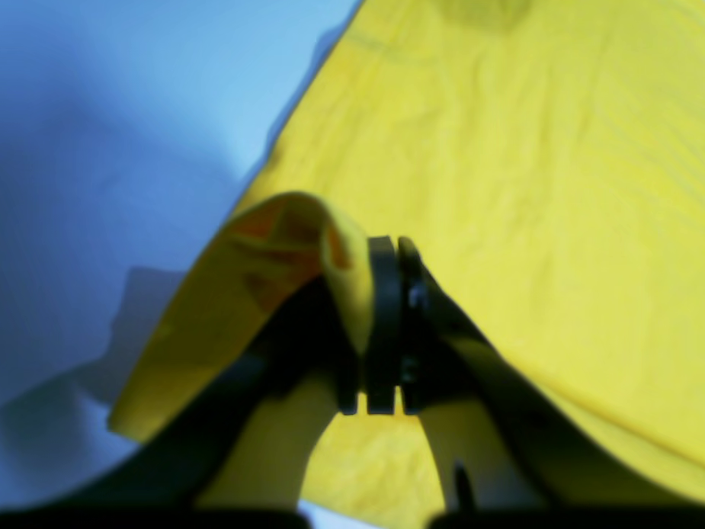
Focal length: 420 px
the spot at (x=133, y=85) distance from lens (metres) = 0.169
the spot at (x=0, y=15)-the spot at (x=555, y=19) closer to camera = spot at (x=0, y=15)
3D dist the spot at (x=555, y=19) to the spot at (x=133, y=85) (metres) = 0.247
